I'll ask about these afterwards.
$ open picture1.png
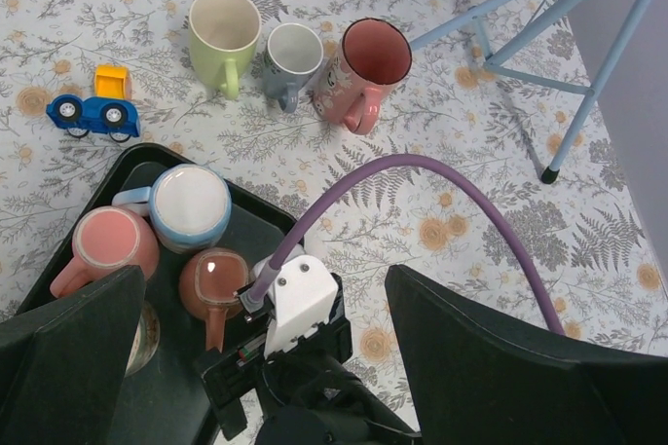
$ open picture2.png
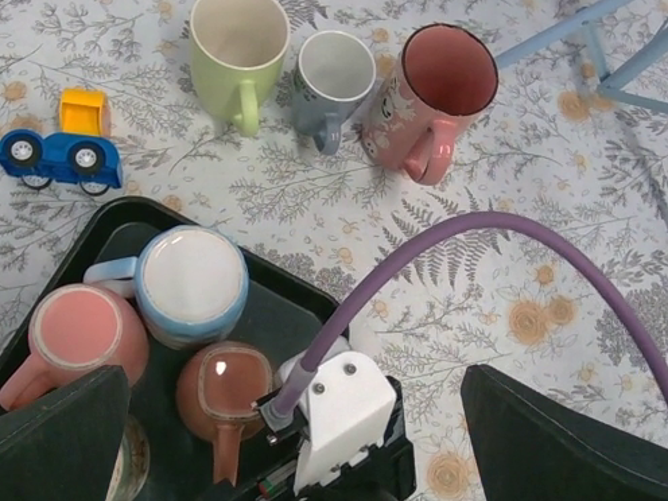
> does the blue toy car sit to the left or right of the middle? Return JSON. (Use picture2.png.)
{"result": "left"}
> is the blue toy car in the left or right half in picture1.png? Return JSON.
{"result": "left"}
